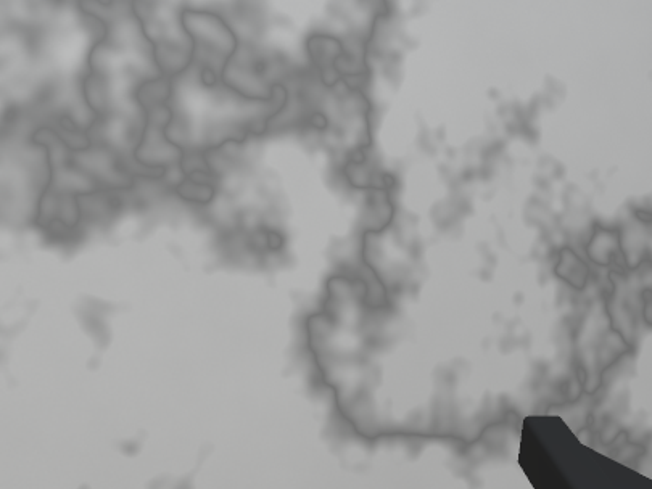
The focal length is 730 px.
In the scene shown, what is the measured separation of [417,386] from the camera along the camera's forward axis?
0.741 feet

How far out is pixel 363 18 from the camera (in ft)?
0.734

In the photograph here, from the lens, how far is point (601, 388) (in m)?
0.251

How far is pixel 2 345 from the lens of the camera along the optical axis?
18.3cm

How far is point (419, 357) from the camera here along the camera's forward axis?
0.227 meters

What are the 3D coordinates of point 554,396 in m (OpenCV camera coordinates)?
(0.075, 0.050, 0.244)

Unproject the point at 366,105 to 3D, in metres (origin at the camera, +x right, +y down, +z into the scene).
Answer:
(0.012, -0.042, 0.223)

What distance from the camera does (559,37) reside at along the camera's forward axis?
0.250 metres

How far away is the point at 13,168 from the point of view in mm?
186

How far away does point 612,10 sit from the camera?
25.8 centimetres

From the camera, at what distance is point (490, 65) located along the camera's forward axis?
9.43 inches

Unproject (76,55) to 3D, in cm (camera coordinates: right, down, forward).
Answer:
(-6.7, -5.0, 19.3)
